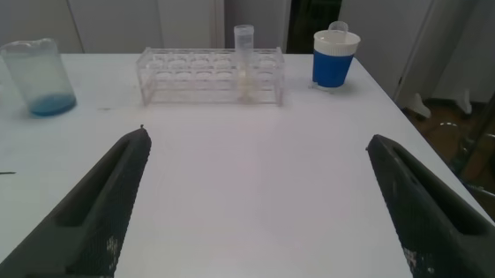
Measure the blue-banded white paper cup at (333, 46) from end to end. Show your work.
Real size: about 11.6 cm
Endpoints: (318, 86), (343, 22)
Size in the image = sqrt((343 - 318)^2 + (86 - 22)^2) = 69 px
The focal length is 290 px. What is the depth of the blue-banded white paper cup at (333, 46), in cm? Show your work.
Distance = focal length * real size / size in the image = 290 * 11.6 / 69 = 48.8 cm
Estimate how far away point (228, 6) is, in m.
1.234
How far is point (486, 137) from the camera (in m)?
1.503
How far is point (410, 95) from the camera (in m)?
1.676
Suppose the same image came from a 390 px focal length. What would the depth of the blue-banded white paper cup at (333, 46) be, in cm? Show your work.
Distance = focal length * real size / size in the image = 390 * 11.6 / 69 = 65.6 cm
